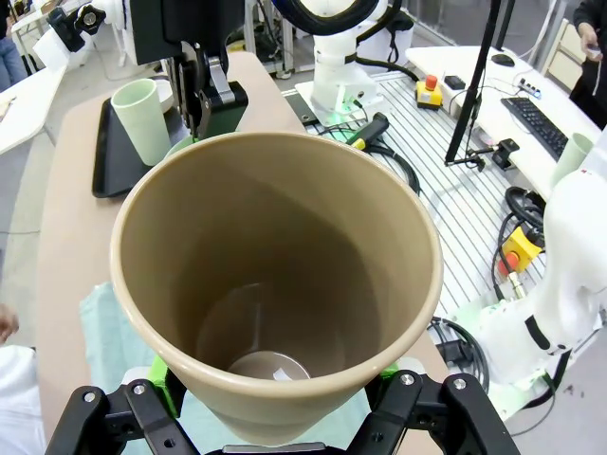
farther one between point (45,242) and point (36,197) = Point (36,197).
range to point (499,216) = 74 cm.
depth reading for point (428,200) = 77 cm.
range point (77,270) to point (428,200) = 75 cm.
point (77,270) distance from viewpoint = 52 cm.
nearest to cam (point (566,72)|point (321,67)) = Point (321,67).
